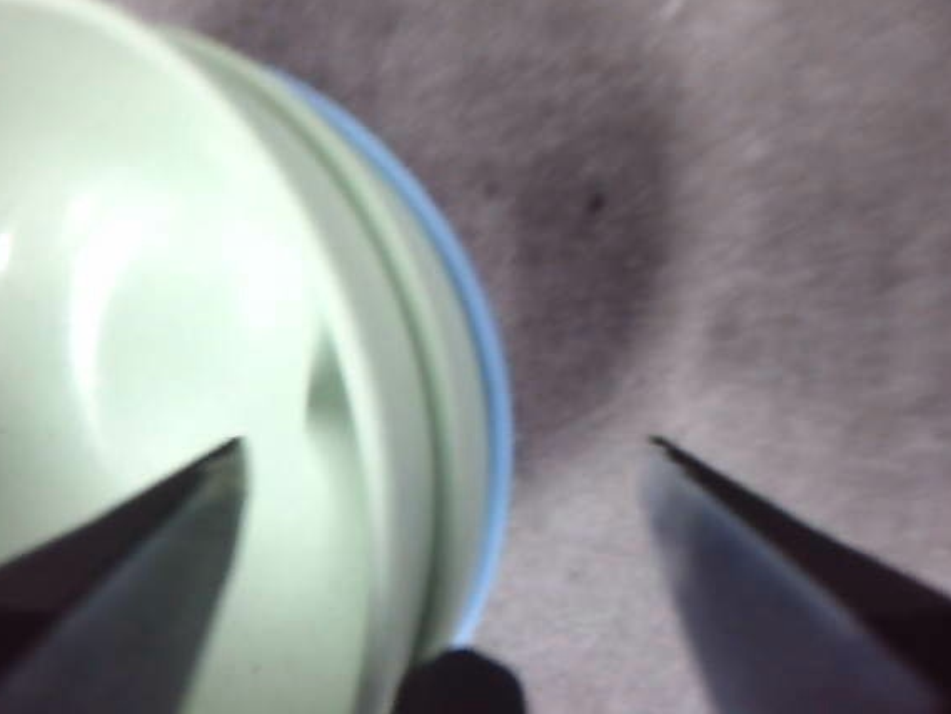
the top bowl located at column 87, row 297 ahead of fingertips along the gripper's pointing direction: 4.5 centimetres
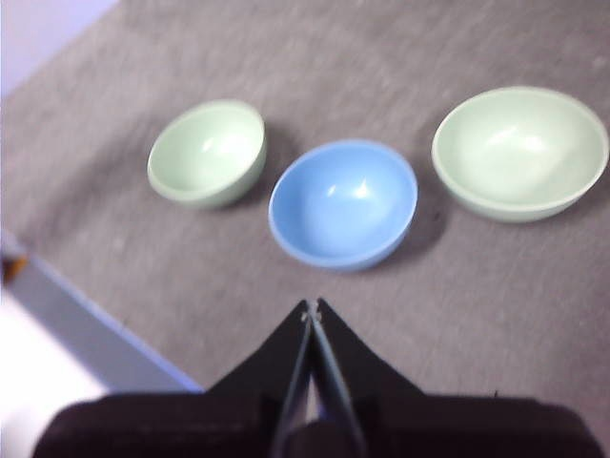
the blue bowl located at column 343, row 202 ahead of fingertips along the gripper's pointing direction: 30.6 centimetres
